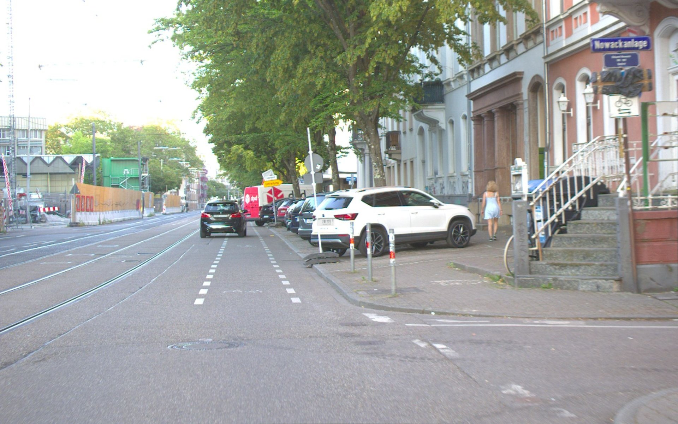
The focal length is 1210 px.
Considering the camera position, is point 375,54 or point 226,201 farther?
point 226,201

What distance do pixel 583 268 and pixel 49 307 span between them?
24.5ft

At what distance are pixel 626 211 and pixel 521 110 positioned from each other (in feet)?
67.6

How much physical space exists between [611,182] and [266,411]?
36.4 ft

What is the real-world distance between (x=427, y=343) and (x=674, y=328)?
309cm

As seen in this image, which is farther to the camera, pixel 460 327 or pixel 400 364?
pixel 460 327

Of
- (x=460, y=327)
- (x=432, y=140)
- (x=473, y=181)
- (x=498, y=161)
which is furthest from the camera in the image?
(x=432, y=140)

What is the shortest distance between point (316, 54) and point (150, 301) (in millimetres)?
16414

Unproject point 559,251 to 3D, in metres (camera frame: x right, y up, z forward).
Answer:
(3.23, -0.64, 17.55)

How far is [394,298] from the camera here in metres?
16.8

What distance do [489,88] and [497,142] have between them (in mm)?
2523

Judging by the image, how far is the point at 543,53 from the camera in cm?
3377

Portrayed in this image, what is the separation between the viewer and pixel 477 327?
13401mm

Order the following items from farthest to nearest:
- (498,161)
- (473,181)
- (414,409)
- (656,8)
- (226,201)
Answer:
(226,201) → (473,181) → (498,161) → (656,8) → (414,409)

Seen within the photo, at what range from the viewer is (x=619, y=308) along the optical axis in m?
15.0

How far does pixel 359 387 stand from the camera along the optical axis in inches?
373

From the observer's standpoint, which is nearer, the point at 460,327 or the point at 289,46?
the point at 460,327

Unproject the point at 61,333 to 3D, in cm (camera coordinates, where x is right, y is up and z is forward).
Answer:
(-311, -141, 1371)

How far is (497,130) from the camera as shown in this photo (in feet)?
131

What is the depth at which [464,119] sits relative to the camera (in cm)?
4641

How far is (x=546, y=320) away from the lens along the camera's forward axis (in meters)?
14.4

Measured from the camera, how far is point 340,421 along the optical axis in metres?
8.04

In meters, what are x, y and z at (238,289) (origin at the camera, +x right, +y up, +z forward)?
(-1.63, -1.35, 20.17)
